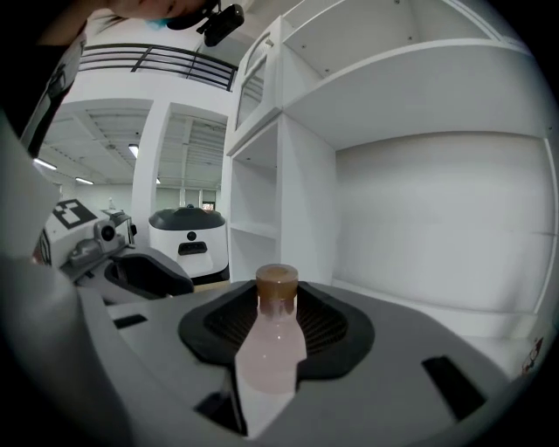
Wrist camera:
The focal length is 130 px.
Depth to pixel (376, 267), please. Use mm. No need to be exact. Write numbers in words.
Three hundred twenty-one millimetres
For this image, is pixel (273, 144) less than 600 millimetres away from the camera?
Yes
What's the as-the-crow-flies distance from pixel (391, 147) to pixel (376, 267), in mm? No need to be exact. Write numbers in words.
Three hundred forty-five millimetres
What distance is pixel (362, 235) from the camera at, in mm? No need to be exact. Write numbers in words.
Three hundred fifty-six millimetres
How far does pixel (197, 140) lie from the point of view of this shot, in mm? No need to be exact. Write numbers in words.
Two thousand one hundred sixty-eight millimetres
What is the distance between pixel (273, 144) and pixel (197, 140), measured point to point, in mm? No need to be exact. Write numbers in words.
Two thousand eight hundred twenty-two millimetres
